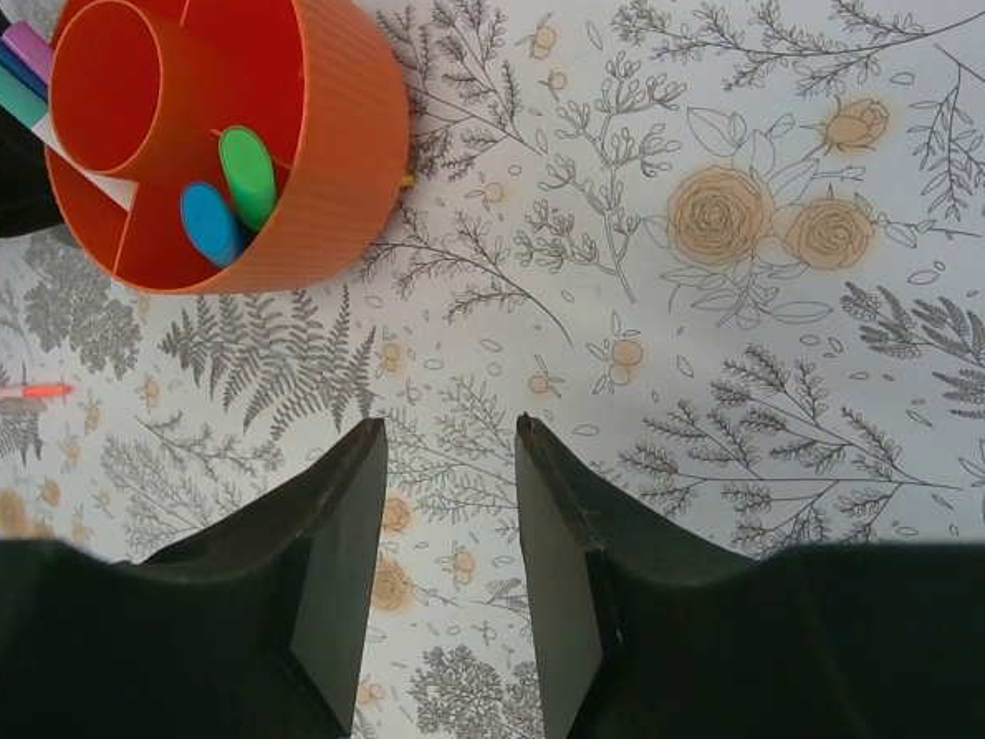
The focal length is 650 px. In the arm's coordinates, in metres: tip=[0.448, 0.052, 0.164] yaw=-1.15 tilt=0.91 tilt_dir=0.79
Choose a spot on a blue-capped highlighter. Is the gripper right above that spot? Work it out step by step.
Blue-capped highlighter: at (217, 234)
Going straight down, the gripper lands at: (601, 378)
Offset right in the image ≈ -0.104 m
Offset up in the image ≈ 0.056 m
Image right, in the arm's axes = (cos(yaw), sin(yaw)) = (cos(-1.15), sin(-1.15)) = (0.408, -0.913)
Image up, in the arm's axes = (-sin(yaw), cos(yaw)) = (0.913, 0.408)
Move = offset right × image right + offset up × image up = -0.104 × (0.408, -0.913) + 0.056 × (0.913, 0.408) = (0.009, 0.118) m
New position = tip + move = (0.448, 0.052) + (0.009, 0.118) = (0.457, 0.170) m
Distance to move = √(0.009² + 0.118²) = 0.118 m
Lined up (within 0.02 m)? 0.118 ≥ 0.02, so no
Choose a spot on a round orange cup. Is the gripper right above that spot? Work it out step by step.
Round orange cup: at (141, 88)
Going straight down, the gripper lands at: (601, 378)
Offset right in the image ≈ -0.169 m
Offset up in the image ≈ 0.122 m
Image right, in the arm's axes = (cos(yaw), sin(yaw)) = (cos(-1.15), sin(-1.15)) = (0.408, -0.913)
Image up, in the arm's axes = (-sin(yaw), cos(yaw)) = (0.913, 0.408)
Move = offset right × image right + offset up × image up = -0.169 × (0.408, -0.913) + 0.122 × (0.913, 0.408) = (0.042, 0.204) m
New position = tip + move = (0.448, 0.052) + (0.042, 0.204) = (0.490, 0.256) m
Distance to move = √(0.042² + 0.204²) = 0.208 m
Lined up (within 0.02 m)? 0.208 ≥ 0.02, so no
